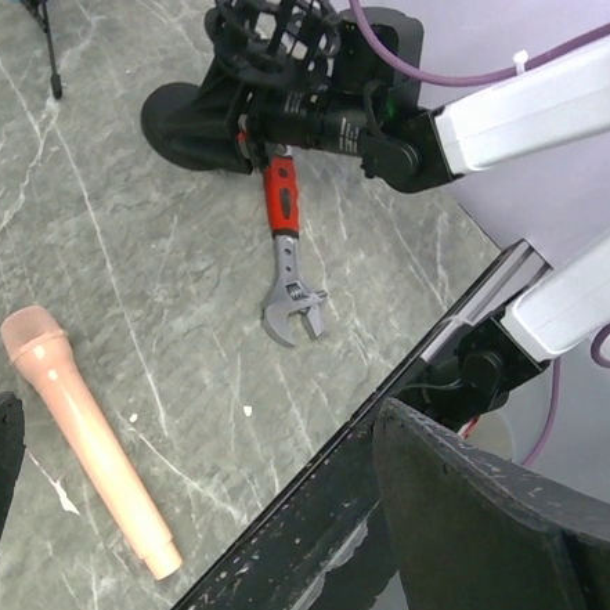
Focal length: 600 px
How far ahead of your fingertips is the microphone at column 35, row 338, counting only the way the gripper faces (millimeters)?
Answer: That'd be 206 mm.
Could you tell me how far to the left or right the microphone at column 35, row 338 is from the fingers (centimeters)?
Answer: Best guess: 14.0 cm left.
